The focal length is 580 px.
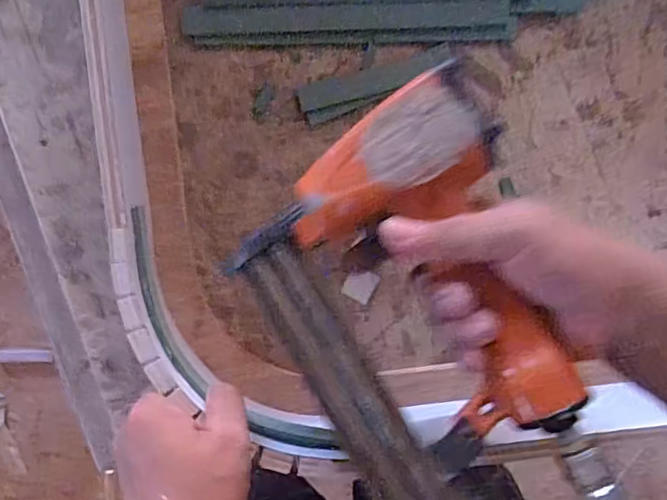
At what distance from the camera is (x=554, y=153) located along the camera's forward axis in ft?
1.56

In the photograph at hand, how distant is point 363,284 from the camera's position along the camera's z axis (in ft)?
1.08

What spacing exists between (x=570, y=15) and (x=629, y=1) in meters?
0.05

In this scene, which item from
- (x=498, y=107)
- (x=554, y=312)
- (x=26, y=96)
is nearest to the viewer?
(x=554, y=312)

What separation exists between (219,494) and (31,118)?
31.1 cm

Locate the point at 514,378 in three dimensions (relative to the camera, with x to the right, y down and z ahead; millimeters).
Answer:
(95, 69, 320)

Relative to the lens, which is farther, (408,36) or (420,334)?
(408,36)

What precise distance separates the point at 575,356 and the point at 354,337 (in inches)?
4.50

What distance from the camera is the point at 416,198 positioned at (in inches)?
12.68

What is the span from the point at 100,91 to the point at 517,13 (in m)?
0.32

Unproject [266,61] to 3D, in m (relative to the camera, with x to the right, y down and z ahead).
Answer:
(-0.053, -0.147, 0.449)

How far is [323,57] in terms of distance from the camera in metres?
0.46

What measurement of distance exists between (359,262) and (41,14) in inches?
12.36

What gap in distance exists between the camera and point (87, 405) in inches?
18.20

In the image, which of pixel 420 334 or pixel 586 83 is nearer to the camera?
pixel 420 334

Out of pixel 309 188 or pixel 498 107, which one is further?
pixel 498 107

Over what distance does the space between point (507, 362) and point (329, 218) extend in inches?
4.83

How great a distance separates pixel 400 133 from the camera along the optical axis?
32.4 cm

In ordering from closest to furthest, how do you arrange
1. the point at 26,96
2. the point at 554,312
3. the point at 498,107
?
the point at 554,312 → the point at 26,96 → the point at 498,107

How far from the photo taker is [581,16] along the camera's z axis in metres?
0.47

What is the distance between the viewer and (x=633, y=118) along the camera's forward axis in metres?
0.48

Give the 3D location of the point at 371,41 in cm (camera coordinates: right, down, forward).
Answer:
(2.8, -16.1, 45.5)

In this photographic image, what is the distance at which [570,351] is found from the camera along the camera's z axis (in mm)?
316
